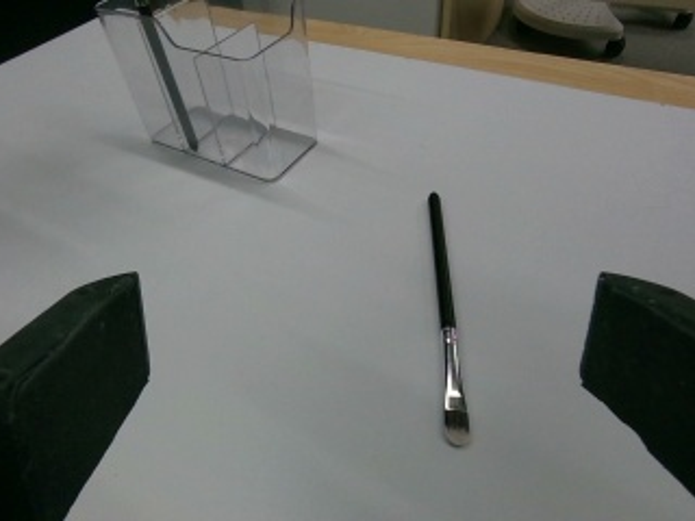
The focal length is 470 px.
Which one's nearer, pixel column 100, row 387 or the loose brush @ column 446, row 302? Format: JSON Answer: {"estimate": "pixel column 100, row 387"}
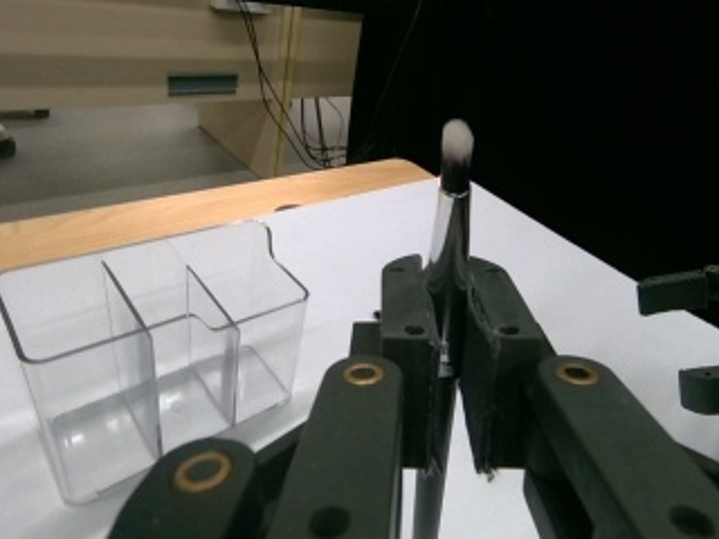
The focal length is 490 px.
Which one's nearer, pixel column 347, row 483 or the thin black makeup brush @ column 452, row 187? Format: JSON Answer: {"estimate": "pixel column 347, row 483"}
